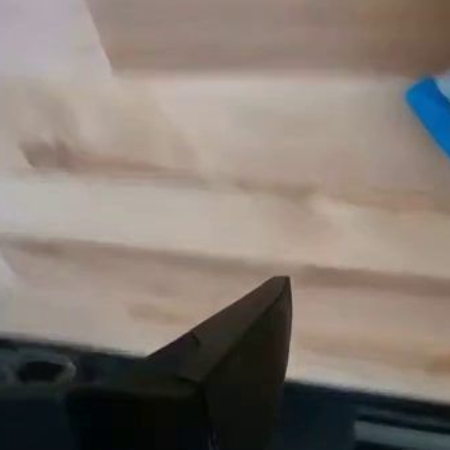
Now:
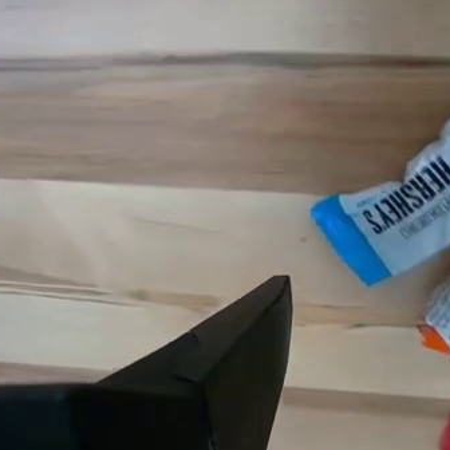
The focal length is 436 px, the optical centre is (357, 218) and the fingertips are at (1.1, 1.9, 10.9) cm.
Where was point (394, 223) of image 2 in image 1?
out of view
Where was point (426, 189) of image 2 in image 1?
out of view
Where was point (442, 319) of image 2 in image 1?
out of view
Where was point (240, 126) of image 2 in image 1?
[336, 8]
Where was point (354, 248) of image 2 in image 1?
[449, 131]
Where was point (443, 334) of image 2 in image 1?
out of view
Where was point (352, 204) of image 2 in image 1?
out of view
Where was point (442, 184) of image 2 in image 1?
out of view
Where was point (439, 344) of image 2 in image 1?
out of view
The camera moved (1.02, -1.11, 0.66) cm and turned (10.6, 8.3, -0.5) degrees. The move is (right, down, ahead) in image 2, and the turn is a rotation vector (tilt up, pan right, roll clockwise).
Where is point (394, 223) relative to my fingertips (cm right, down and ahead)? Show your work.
Same point in image 1: out of view, so can't triangulate
Estimated depth ≈ 12.9 cm
Right of the camera = (x - centre x) · depth / focal length = (394 - 357) · 12.9 / 436 = 1.1 cm
Down from the camera = (y - centre y) · depth / focal length = (223 - 218) · 12.9 / 436 = 0.1 cm
From the fingertips = (right, down, depth) - fingertips = (1.1, 0.1, 12.9) - (1.1, 1.9, 10.9) = (0.0, -1.8, 2.0) cm
Is that point where the fingertips would close? no
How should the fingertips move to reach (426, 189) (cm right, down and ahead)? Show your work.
Same point in image 1: out of view, so can't triangulate
Estimated depth ≈ 12.2 cm
Right of the camera = (x - centre x) · depth / focal length = (426 - 357) · 12.2 / 436 = 1.9 cm
Down from the camera = (y - centre y) · depth / focal length = (189 - 218) · 12.2 / 436 = -0.8 cm
From the fingertips = (right, down, depth) - fingertips = (1.9, -0.8, 12.2) - (1.1, 1.9, 10.9) = (0.8, -2.7, 1.3) cm
Is that point where the fingertips would close? no
